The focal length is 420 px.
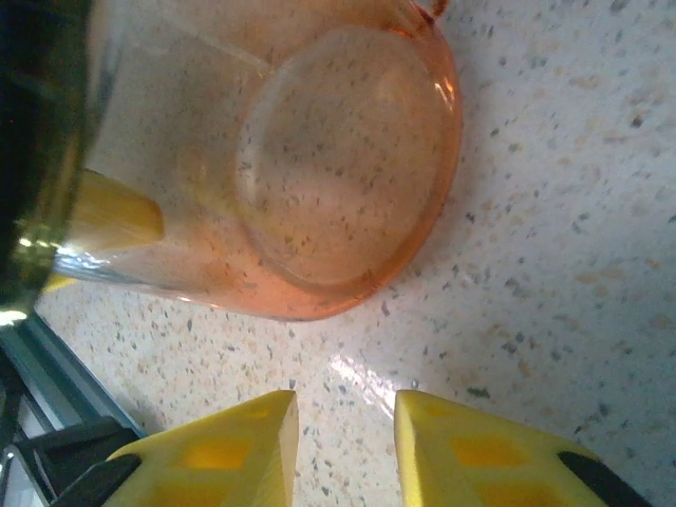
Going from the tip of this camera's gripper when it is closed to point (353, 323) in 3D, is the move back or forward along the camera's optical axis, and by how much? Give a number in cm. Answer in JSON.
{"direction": "forward", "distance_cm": 3.7}

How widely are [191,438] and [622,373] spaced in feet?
0.290

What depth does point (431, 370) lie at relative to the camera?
0.373 ft

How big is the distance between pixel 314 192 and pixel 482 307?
0.222 ft

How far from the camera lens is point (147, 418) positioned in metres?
0.196

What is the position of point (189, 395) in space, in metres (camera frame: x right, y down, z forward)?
(-0.065, 0.060, 0.178)

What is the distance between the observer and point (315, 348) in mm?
138

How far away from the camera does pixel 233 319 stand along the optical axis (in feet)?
0.534

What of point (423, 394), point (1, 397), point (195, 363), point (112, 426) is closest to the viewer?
point (423, 394)

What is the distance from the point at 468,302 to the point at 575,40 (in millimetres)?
68

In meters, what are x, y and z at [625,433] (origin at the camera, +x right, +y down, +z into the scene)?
(0.061, 0.038, 0.087)

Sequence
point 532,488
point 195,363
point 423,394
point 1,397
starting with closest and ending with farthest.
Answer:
point 532,488 < point 423,394 < point 195,363 < point 1,397

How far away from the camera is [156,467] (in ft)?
0.199

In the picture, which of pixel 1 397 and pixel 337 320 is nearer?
pixel 337 320

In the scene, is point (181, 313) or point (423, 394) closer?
point (423, 394)

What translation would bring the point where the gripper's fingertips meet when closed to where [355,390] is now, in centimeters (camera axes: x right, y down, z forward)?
(0.4, 0.6, 3.5)

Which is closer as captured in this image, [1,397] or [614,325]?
[614,325]

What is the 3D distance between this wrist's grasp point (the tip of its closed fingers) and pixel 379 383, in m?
0.032

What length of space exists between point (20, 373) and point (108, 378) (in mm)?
135

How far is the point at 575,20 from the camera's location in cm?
9.6

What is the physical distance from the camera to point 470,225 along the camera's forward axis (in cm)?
10.9

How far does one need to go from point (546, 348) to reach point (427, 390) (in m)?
0.034

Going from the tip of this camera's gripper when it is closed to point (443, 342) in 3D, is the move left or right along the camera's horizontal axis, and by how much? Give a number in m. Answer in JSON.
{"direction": "right", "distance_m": 0.027}

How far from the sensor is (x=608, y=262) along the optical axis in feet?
0.297

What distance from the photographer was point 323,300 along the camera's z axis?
0.449 ft

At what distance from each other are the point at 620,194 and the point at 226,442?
9.5cm

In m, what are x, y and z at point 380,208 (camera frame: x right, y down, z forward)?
(0.012, -0.015, 0.126)
